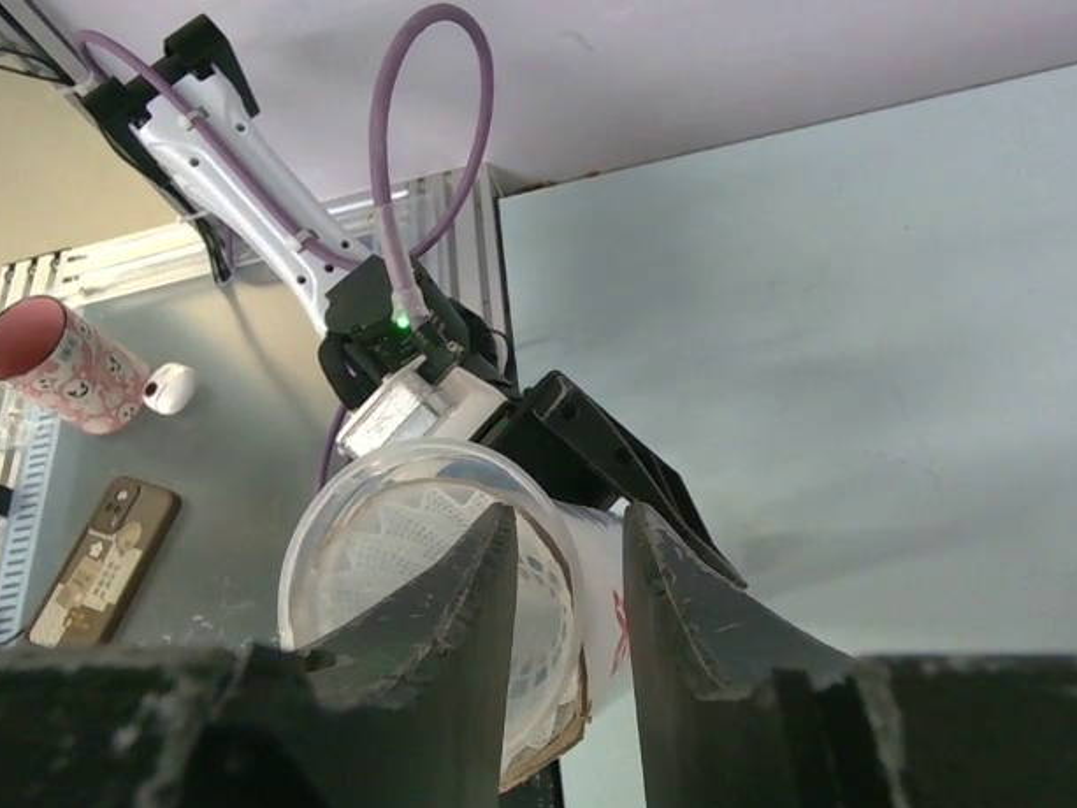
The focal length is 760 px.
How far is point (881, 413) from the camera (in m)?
0.601
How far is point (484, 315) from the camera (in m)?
0.713
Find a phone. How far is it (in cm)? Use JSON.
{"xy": [90, 596], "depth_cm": 65.1}
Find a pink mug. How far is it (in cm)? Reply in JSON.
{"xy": [44, 352], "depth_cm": 64.1}
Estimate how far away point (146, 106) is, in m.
0.446
